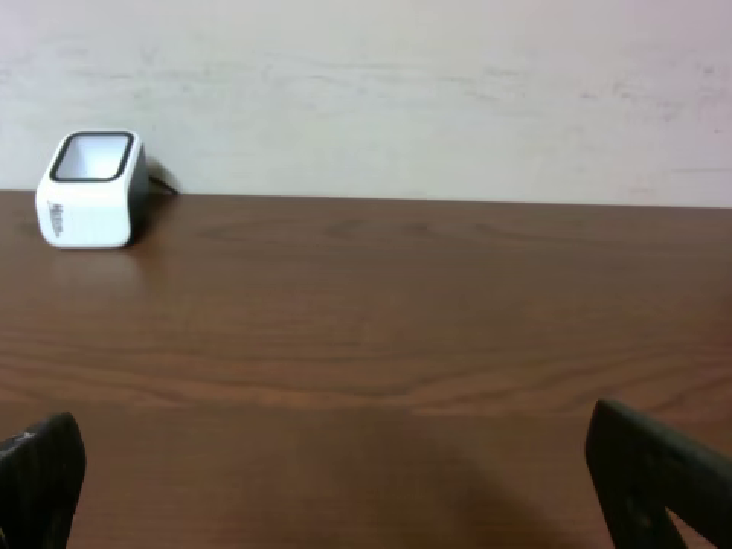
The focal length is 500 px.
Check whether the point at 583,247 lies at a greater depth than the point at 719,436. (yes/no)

yes

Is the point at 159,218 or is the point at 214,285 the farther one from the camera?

point at 159,218

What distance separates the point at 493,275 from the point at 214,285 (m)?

0.254

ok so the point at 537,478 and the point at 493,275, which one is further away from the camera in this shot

point at 493,275

